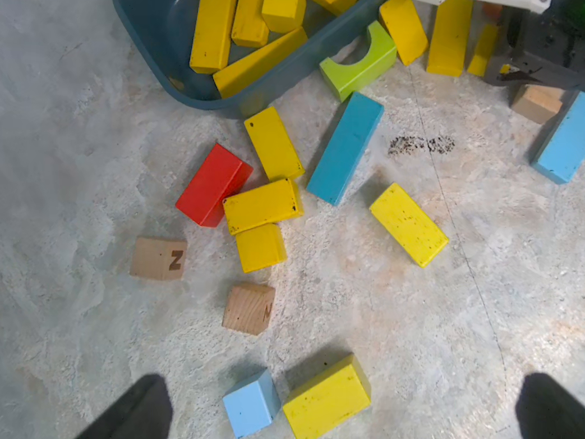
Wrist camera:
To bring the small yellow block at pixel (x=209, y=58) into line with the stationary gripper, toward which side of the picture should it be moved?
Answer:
right
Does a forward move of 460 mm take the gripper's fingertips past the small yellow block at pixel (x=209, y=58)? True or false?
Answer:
True.
